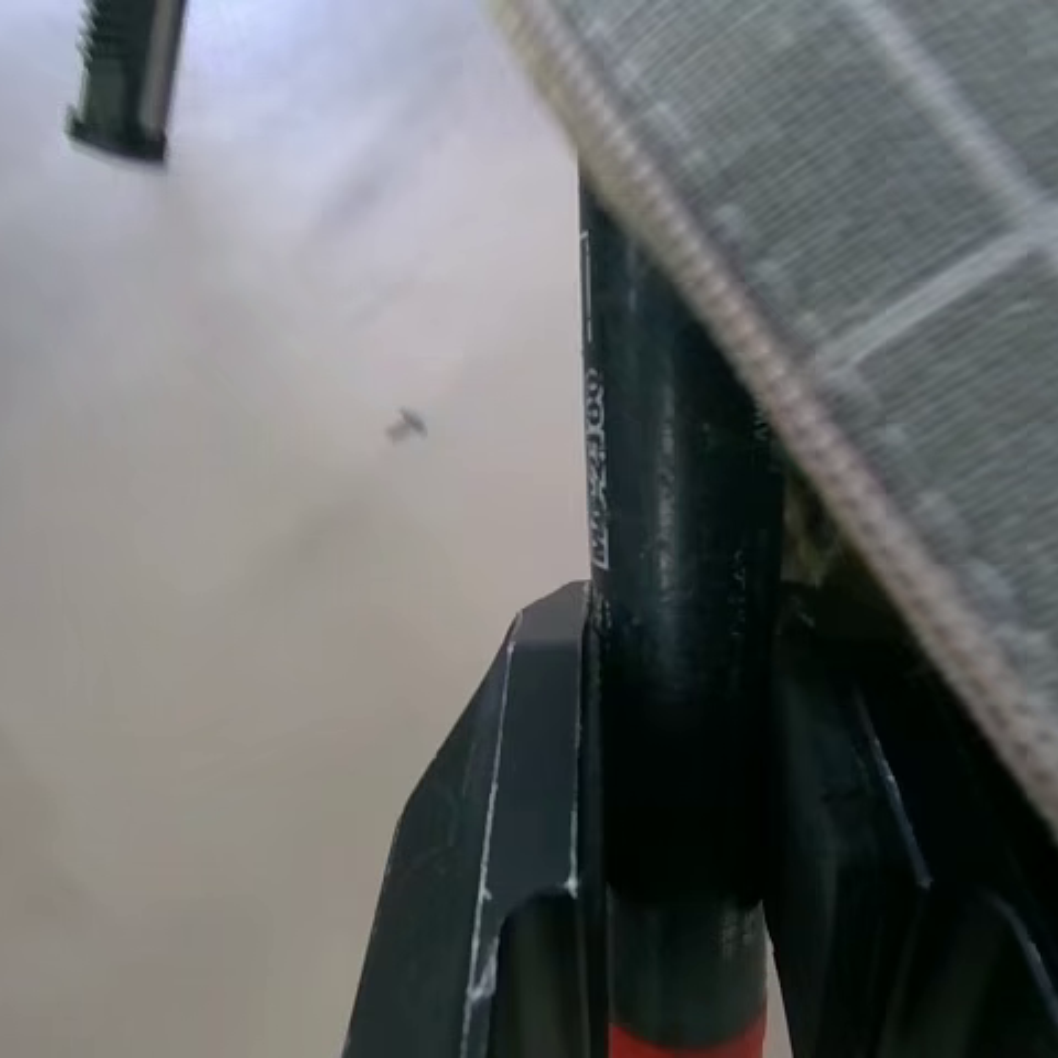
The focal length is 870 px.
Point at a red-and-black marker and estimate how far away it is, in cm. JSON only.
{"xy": [684, 474], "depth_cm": 7.0}
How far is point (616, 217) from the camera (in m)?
0.07
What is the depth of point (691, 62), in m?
0.06
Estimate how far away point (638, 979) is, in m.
0.08
